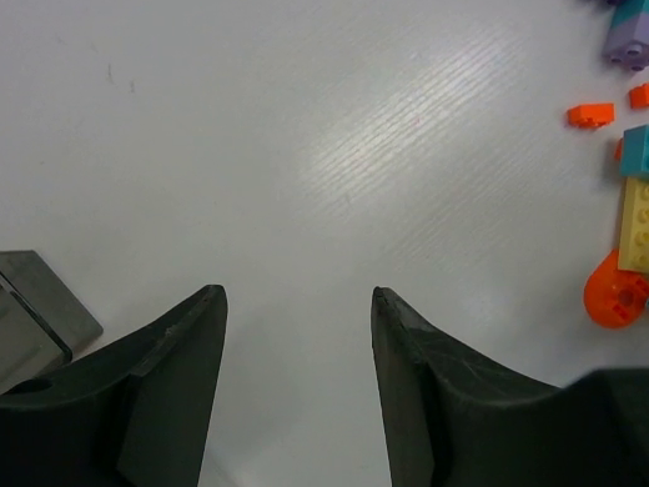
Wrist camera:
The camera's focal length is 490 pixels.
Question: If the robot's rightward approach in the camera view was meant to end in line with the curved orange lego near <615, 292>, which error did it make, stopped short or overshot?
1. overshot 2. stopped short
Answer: 2

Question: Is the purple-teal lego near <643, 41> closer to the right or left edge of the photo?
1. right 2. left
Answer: 1

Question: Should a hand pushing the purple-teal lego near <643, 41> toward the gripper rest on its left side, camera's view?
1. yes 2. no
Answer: 2

